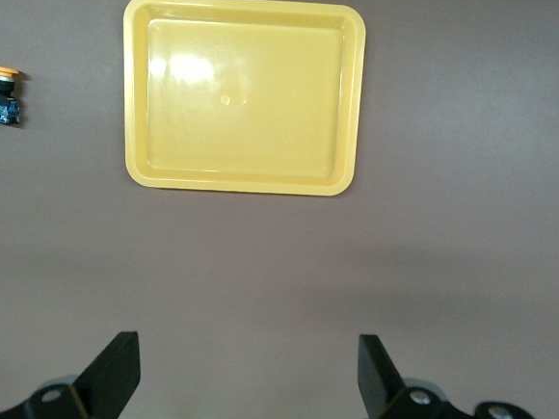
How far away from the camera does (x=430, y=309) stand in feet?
2.027

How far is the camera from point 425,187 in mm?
580

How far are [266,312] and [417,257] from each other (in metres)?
0.261

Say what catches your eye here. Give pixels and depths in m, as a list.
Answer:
- yellow tray (244, 95): 0.550 m

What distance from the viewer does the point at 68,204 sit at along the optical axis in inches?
22.65

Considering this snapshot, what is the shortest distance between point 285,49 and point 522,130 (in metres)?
0.382

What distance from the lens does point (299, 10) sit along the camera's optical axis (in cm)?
51.1

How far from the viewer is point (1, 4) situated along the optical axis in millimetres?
522

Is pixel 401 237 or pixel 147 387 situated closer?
pixel 401 237

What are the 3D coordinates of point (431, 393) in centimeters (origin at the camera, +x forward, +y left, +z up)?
(10.6, -4.3, -5.2)

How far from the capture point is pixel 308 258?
0.598m

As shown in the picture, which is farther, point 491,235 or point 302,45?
point 491,235

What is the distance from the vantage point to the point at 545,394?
0.651 metres

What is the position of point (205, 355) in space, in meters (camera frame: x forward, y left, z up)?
(0.626, 0.124, -0.246)

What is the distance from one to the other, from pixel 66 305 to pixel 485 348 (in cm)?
70.3

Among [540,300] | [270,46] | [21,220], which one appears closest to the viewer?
[270,46]

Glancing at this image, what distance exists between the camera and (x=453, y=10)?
534mm

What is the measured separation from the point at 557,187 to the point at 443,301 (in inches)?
9.97
